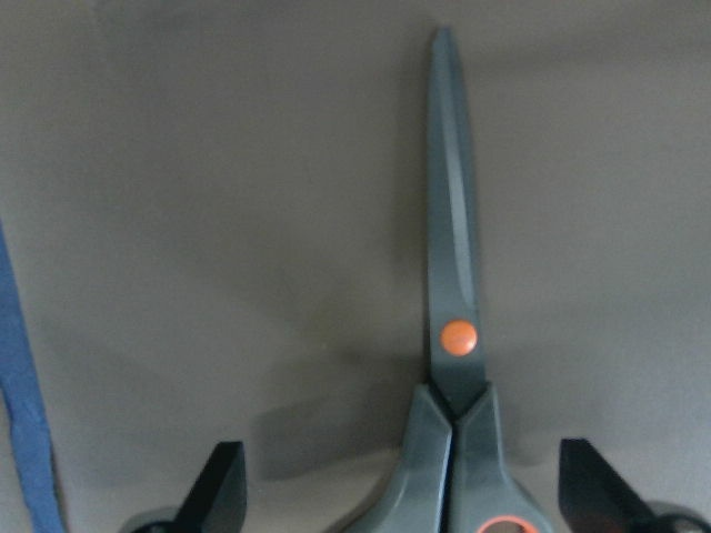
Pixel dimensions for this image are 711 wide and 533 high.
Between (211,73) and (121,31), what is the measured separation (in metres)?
0.023

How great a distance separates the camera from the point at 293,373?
14.6cm

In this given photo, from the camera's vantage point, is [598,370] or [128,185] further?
[598,370]

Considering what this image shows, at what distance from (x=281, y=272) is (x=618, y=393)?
0.355 feet

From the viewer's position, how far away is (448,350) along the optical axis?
0.470ft

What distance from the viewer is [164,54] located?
0.128m

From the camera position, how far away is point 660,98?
0.466 ft

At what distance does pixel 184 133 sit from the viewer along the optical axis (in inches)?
5.18

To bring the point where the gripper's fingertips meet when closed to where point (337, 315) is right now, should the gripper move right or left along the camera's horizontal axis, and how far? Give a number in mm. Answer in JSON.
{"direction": "left", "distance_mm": 18}

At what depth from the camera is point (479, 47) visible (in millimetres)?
135

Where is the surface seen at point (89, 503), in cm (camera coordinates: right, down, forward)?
(-7.8, 6.8, 14.7)

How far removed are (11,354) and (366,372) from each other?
0.315ft

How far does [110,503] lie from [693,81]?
204 millimetres

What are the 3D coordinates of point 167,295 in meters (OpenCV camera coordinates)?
(-0.052, 0.008, 0.138)

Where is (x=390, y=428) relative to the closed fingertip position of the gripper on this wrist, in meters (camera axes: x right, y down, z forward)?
(-0.003, -0.010, -0.008)

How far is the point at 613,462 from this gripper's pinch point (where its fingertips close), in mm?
68

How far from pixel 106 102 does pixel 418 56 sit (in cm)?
8.0

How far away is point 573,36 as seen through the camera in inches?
5.38

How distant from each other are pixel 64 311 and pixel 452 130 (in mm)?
114

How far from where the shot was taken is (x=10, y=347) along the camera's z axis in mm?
137

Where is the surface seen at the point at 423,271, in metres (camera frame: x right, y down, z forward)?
(0.018, 0.002, 0.144)

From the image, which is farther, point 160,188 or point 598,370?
point 598,370

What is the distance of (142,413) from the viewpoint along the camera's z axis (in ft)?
0.471
